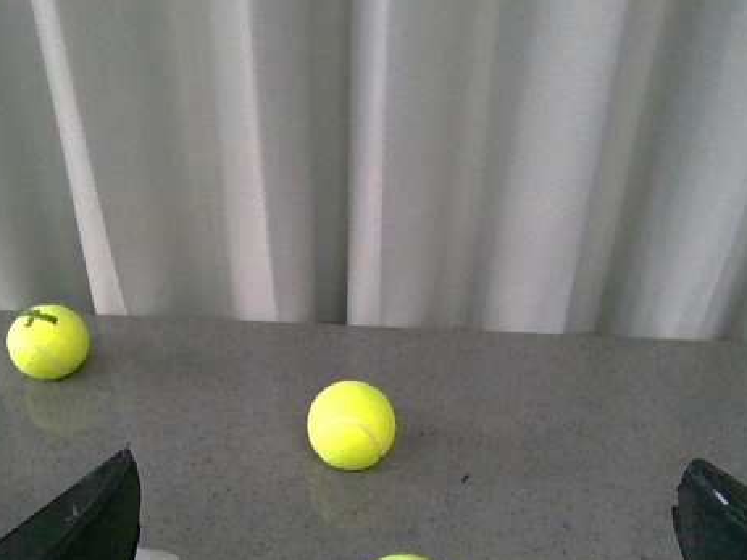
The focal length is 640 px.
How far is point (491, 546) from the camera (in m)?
0.435
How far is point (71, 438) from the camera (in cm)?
52.8
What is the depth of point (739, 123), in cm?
56.4
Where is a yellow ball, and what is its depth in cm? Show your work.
Location: (47, 338)
Edges: (47, 305), (47, 380)
Span in the image = 380 − 305 = 75 px
True span ≈ 6.7 cm
Depth = focal length × true span / span in the image = 640 × 6.7 / 75 = 57.2 cm
